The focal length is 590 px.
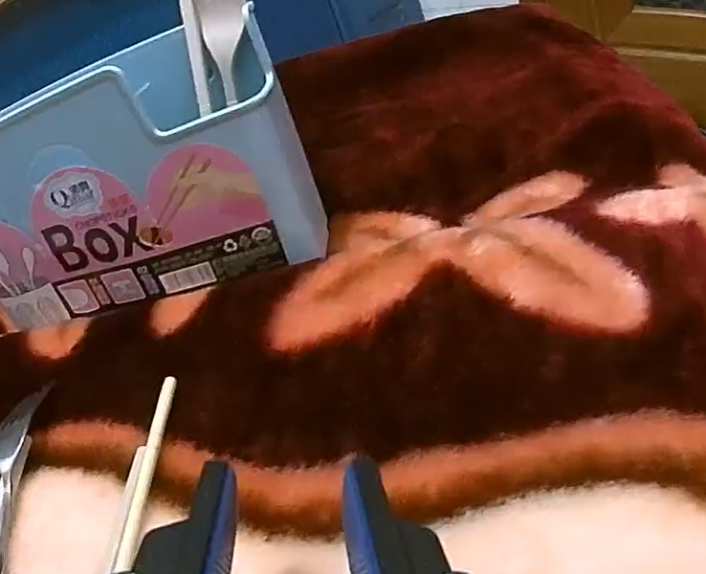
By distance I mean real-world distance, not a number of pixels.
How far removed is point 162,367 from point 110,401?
0.025m

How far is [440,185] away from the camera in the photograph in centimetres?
29.3

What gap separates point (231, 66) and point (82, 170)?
83 millimetres

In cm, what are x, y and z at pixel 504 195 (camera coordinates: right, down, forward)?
(7.5, -4.5, 27.9)

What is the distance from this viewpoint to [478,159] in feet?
0.954

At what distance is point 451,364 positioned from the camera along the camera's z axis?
18.5 cm

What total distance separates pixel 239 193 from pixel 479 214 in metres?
0.113

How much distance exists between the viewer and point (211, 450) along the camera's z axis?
0.183 m

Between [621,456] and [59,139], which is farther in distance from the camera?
[59,139]

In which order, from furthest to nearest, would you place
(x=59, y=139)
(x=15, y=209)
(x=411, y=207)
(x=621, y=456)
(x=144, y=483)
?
(x=411, y=207) > (x=15, y=209) > (x=59, y=139) > (x=144, y=483) > (x=621, y=456)

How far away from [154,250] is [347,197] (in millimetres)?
105

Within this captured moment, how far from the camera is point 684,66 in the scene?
120.3cm

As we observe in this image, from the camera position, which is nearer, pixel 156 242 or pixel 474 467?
pixel 474 467

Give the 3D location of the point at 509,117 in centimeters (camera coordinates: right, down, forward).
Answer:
(8.6, -9.2, 30.3)

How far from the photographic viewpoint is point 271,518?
0.157m

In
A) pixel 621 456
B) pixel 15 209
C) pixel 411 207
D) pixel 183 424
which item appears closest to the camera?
pixel 621 456

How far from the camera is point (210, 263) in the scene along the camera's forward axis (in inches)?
10.36

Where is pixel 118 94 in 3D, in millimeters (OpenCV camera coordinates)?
(-93, -80, 215)

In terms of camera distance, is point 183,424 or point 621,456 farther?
point 183,424

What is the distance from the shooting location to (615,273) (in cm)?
19.5

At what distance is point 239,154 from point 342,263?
6.2cm

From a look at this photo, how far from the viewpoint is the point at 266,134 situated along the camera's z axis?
0.238 meters

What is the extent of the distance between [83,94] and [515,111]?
0.722 ft
